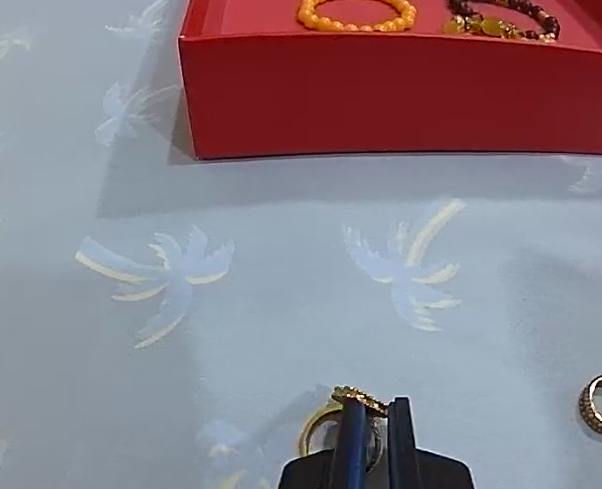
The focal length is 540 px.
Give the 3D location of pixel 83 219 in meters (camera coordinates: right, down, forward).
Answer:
(-0.075, -0.009, 0.176)

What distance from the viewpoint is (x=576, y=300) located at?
0.15 m

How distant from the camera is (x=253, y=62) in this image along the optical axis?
0.16 meters

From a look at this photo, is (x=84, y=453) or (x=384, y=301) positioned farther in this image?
(x=384, y=301)

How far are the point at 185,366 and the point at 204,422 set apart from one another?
0.68 inches

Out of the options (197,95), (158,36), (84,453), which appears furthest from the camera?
(158,36)

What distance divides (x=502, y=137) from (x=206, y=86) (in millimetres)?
109

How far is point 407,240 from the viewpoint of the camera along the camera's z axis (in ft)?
0.56

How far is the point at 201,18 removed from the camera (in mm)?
192

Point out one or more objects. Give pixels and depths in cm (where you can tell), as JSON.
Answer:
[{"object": "gold ring", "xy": [313, 422]}, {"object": "red tray", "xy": [462, 114], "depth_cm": 18.1}]

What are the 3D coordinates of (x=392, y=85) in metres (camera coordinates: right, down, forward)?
(0.029, -0.052, 0.170)

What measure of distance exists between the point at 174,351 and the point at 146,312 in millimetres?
16

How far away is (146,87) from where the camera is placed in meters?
0.23

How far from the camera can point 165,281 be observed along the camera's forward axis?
0.521ft

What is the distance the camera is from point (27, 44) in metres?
0.26

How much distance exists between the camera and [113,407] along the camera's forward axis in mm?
132

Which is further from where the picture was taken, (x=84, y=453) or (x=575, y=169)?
(x=575, y=169)

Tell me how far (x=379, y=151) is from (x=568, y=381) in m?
0.10
